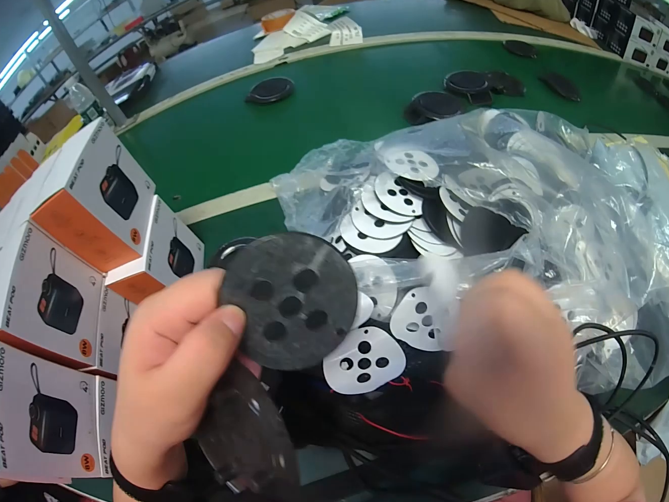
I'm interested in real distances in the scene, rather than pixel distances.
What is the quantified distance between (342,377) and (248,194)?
0.281 m

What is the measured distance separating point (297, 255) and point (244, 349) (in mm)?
49

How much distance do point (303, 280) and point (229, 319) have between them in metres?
0.035

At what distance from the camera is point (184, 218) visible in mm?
424

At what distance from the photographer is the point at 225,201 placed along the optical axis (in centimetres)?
41.8

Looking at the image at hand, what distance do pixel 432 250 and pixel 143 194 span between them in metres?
0.297

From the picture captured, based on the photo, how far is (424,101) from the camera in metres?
0.474

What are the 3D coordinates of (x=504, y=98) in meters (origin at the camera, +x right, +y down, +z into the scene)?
(0.312, -0.292, 0.466)

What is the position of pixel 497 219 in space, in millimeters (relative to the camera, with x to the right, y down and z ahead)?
(157, -32, 271)

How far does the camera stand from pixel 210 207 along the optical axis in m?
0.423

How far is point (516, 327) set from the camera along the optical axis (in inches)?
4.87

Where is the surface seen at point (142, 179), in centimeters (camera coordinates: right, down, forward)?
(-20.5, -7.9, 27.9)

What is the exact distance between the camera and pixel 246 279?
4.94 inches

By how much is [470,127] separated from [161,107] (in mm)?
740

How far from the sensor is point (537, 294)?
0.129 metres

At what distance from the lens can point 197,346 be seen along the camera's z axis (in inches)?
4.07

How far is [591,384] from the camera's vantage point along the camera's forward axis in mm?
201
